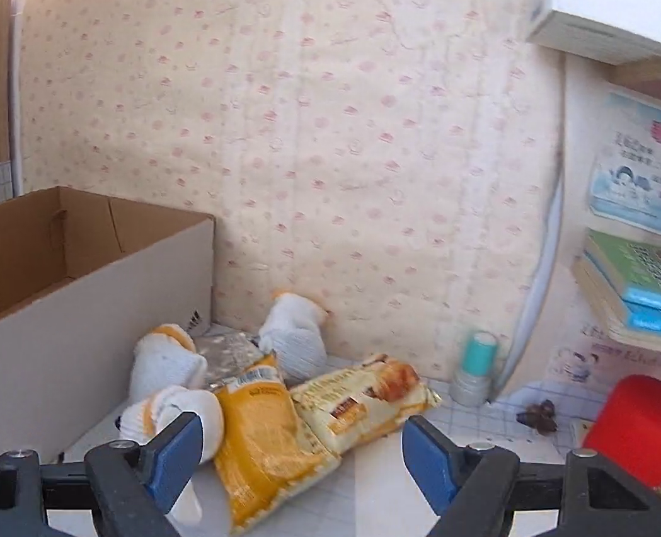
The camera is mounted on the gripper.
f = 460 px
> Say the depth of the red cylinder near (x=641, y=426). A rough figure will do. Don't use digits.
twenty-five centimetres
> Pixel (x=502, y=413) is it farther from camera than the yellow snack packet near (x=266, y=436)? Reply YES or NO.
YES
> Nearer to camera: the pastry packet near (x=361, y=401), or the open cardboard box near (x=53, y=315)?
the open cardboard box
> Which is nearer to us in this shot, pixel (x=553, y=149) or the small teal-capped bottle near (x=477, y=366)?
pixel (x=553, y=149)
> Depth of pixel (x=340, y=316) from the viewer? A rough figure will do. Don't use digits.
forty-four centimetres
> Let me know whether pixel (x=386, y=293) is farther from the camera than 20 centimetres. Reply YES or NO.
YES
